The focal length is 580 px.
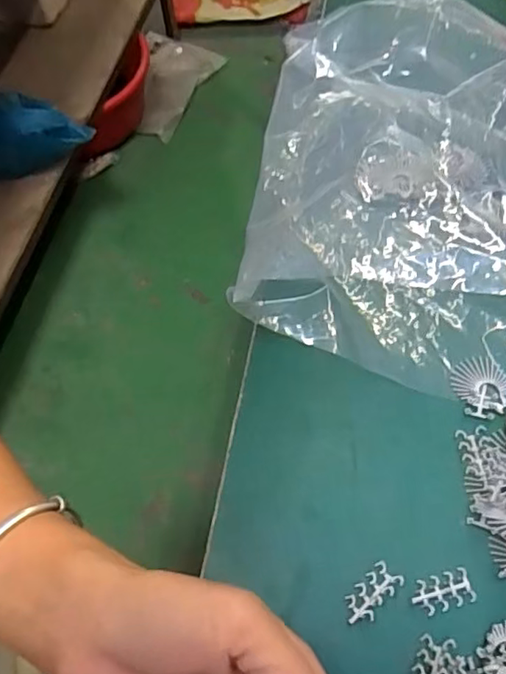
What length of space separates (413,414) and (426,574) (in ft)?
0.349

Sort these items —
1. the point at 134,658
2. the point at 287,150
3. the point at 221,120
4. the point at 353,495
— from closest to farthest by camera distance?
the point at 134,658 → the point at 353,495 → the point at 287,150 → the point at 221,120

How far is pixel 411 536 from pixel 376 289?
0.189m

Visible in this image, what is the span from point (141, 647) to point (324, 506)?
194 mm

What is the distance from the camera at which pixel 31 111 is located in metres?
1.170

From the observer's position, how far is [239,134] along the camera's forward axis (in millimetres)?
1525

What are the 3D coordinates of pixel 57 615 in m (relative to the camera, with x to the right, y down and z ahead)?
(-0.071, 0.102, 0.209)

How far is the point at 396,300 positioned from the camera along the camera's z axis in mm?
443

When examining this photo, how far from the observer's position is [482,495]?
0.350 metres

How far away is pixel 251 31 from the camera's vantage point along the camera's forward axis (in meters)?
1.725

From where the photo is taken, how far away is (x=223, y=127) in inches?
61.13

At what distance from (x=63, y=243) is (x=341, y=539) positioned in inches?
48.66

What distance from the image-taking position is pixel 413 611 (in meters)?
0.323

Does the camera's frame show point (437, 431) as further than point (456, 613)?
Yes

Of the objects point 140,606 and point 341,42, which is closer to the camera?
point 140,606

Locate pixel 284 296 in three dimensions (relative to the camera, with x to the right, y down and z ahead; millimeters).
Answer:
(23, -27, 410)

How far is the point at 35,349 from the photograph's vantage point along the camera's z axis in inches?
50.20

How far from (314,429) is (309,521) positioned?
0.202 ft

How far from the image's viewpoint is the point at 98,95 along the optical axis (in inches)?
55.45

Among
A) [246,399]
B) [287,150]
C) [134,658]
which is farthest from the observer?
[287,150]

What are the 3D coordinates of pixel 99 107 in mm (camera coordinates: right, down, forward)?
(-349, -524, 1425)

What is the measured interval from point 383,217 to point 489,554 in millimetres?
272
